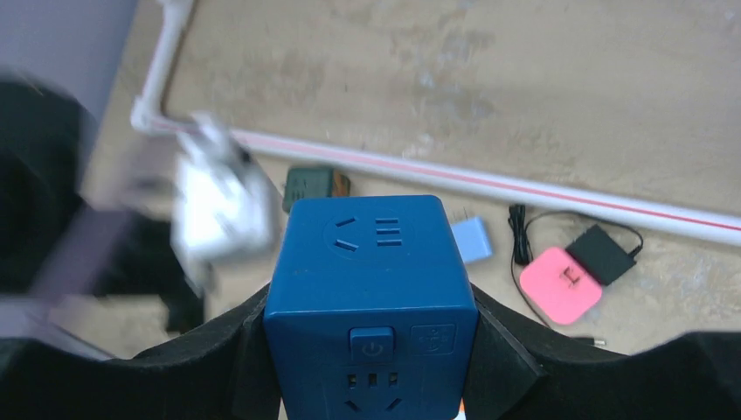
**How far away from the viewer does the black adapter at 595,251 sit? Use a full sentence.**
The range from the camera to the black adapter at 595,251 is 35.3 cm.

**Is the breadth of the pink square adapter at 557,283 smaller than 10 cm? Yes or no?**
Yes.

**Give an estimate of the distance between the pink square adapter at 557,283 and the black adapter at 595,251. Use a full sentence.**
The vector from the pink square adapter at 557,283 to the black adapter at 595,251 has a length of 4.6 cm.

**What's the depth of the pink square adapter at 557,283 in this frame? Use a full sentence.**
Relative to the camera, the pink square adapter at 557,283 sits at a depth of 36.6 cm.

